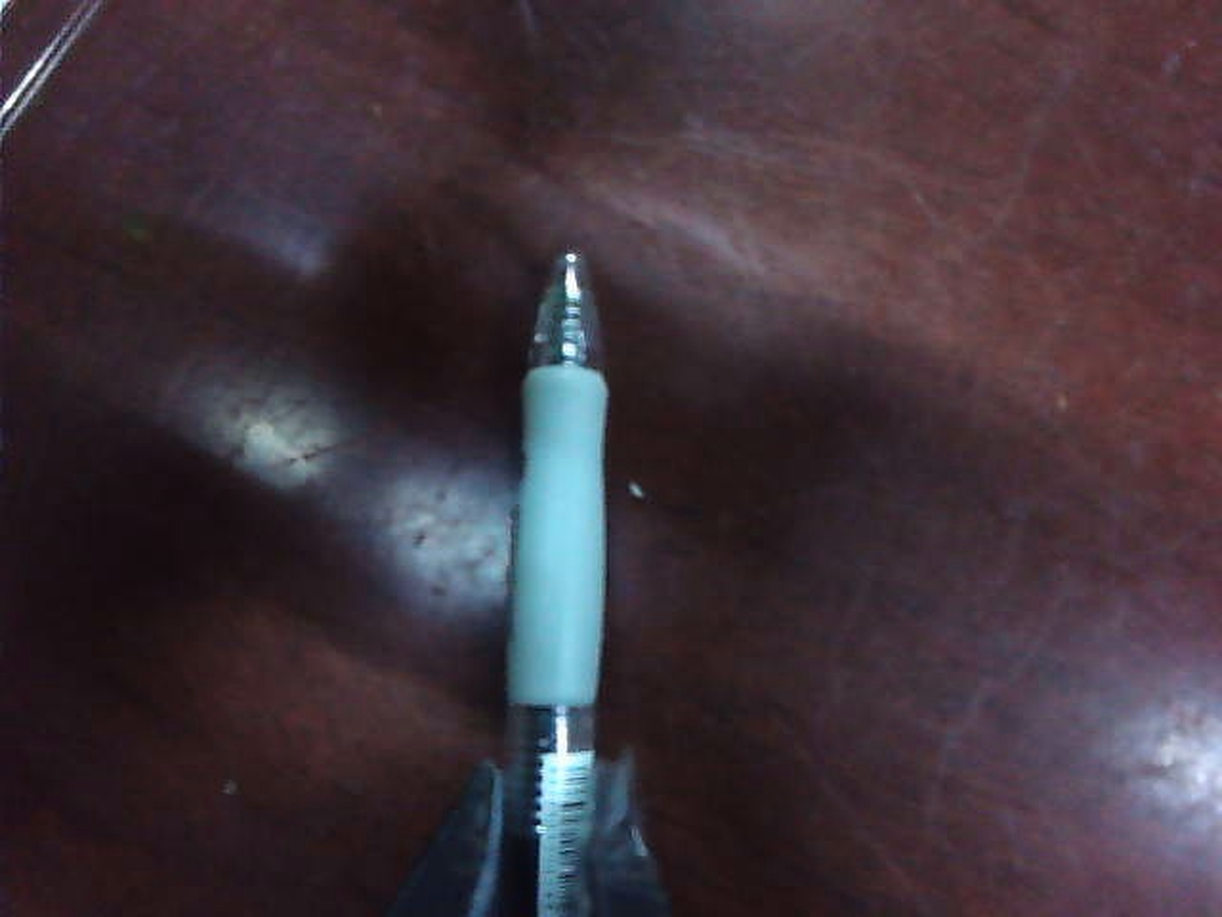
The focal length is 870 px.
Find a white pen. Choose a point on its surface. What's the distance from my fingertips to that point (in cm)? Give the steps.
Where the fingertips would meet: at (540, 793), depth ≈ 9.6 cm
White pen: at (562, 514), depth ≈ 10.1 cm
Forward = object depth - fingertip depth = 10.1 - 9.6 = 0.5 cm
Right of the fingertips ≈ 0.2 cm
Down from the fingertips ≈ -3.0 cm
Straight-line distance = √(forward² + right² + down²) = √(0.5² + 0.2² + (-3.0)²) = 3.0 cm
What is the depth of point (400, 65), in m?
0.12
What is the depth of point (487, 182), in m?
0.12
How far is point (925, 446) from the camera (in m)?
0.11
